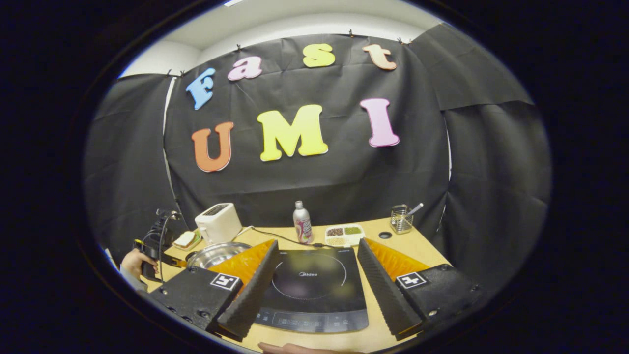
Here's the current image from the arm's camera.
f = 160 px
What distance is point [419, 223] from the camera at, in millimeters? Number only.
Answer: 790
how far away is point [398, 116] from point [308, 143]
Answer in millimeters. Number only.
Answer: 516
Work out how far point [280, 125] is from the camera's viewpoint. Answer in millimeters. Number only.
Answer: 787
